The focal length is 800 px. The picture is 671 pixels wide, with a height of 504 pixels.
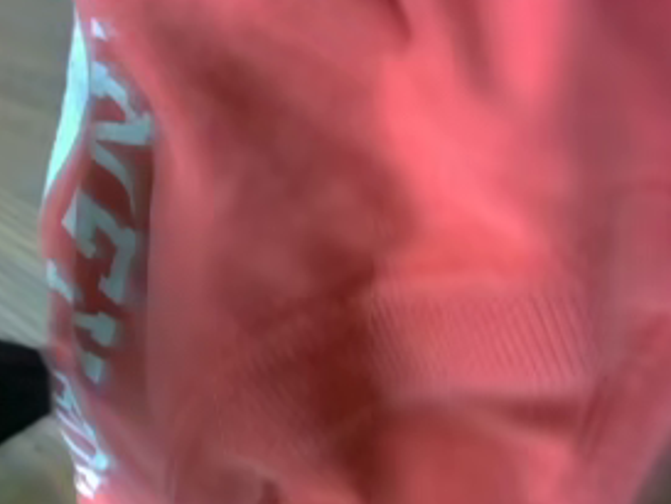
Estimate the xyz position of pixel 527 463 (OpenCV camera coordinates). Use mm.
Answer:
(41, 46, 181)

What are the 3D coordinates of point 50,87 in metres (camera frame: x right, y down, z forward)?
(-0.103, -0.059, 0.276)

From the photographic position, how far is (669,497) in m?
0.188

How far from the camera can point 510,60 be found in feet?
0.500

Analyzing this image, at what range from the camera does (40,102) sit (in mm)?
281

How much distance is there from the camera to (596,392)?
171 mm

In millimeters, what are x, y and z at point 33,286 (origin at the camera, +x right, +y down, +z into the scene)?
(-125, 14, 314)

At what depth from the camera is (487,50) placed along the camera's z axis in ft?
0.503

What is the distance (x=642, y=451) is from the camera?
0.583ft

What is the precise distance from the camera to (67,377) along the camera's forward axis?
0.203 meters

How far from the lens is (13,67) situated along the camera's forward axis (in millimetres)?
286

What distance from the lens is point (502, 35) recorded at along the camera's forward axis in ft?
0.499
